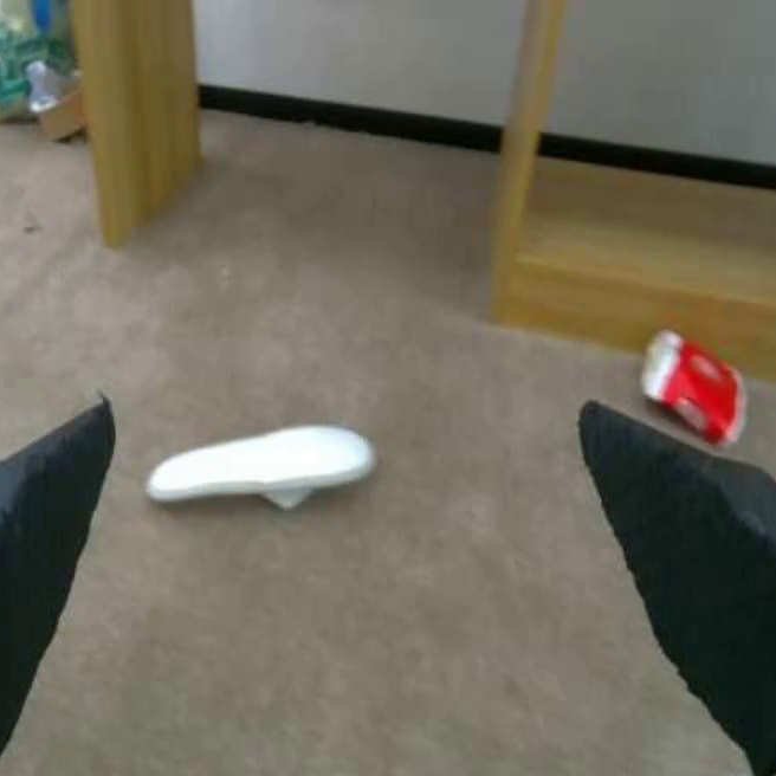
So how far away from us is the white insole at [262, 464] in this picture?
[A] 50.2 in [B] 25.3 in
B

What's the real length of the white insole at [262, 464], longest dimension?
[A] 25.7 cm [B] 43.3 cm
A

